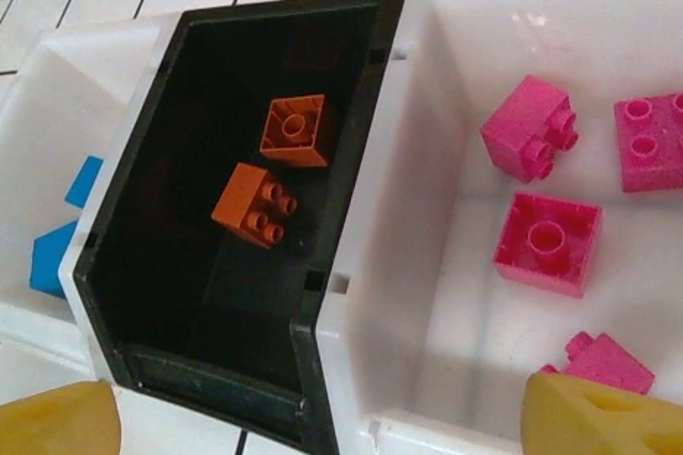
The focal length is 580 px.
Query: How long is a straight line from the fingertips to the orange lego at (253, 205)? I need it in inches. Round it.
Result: approx. 7 inches
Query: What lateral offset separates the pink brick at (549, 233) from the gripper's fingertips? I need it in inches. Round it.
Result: 4 inches to the right
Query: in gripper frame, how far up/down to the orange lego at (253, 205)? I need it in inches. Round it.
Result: 2 inches down
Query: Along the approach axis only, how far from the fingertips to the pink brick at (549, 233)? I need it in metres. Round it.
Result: approx. 0.12 metres
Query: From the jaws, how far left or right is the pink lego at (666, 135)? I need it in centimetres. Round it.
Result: 13 centimetres to the right
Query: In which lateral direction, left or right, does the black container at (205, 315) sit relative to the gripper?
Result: left
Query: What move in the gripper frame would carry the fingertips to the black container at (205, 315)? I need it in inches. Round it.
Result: 2 inches to the left; 5 inches down; 7 inches forward
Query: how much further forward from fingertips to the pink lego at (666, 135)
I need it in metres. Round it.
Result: approx. 0.13 metres
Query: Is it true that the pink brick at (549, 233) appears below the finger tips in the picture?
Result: no
